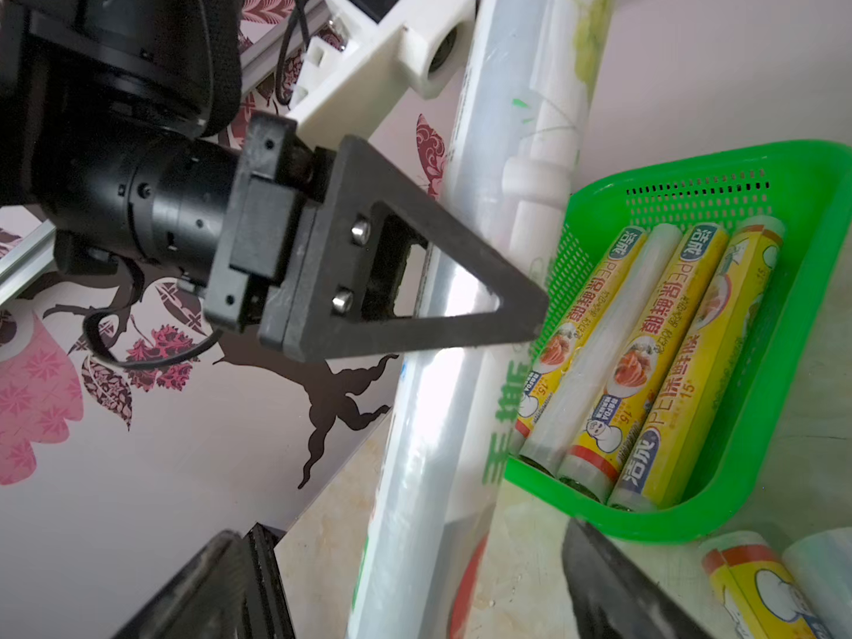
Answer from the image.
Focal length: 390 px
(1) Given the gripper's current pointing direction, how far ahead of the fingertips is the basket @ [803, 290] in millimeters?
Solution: 187 millimetres
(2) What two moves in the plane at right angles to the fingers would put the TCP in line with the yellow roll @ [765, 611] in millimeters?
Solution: right by 200 millimetres / down by 142 millimetres
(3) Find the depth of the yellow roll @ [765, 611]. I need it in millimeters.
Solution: 217 millimetres
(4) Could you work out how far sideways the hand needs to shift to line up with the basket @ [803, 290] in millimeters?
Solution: right by 270 millimetres
